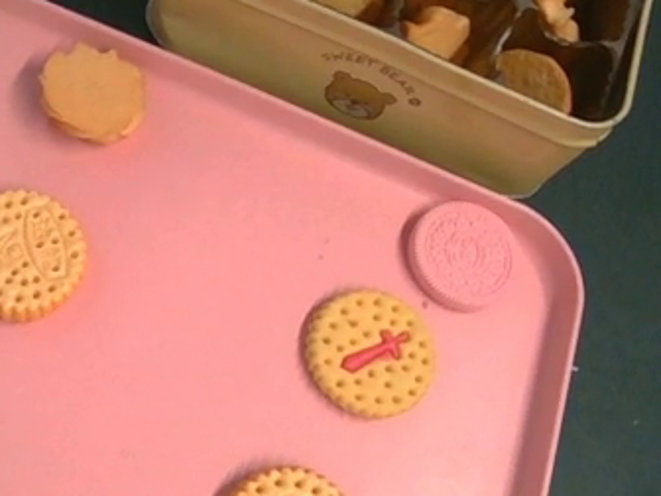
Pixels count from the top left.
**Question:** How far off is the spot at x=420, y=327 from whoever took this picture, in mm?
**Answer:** 328 mm

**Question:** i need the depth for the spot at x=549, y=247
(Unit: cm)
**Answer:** 36.2 cm

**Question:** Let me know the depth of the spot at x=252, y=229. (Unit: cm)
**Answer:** 32.7 cm

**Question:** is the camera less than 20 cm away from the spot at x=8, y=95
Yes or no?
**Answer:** No

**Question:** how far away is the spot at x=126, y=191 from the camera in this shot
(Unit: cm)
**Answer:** 31.5 cm

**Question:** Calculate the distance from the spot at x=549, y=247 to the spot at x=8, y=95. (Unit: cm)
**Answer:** 21.9 cm

